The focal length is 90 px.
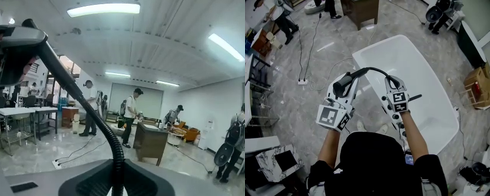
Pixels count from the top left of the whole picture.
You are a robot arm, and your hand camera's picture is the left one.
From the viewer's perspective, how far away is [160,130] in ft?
5.15

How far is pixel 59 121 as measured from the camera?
3.48 m

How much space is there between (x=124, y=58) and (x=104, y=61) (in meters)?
0.95

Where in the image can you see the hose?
(115, 167)

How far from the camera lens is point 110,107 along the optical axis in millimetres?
5685

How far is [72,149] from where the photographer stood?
5.171 feet

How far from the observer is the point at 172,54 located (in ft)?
8.33

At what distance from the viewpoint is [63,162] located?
108.2cm

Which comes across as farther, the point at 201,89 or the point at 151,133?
the point at 201,89

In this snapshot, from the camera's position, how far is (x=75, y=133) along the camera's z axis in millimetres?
2506

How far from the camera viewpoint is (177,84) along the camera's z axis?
4.06 meters

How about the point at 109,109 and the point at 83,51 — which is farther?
the point at 109,109

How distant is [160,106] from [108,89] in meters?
3.46

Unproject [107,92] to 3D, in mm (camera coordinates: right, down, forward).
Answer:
(-963, -392, 5766)

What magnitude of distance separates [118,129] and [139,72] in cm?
265.3

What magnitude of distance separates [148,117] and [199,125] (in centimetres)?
289.3

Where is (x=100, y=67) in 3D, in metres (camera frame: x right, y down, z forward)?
(-1.042, -1.561, 4.363)
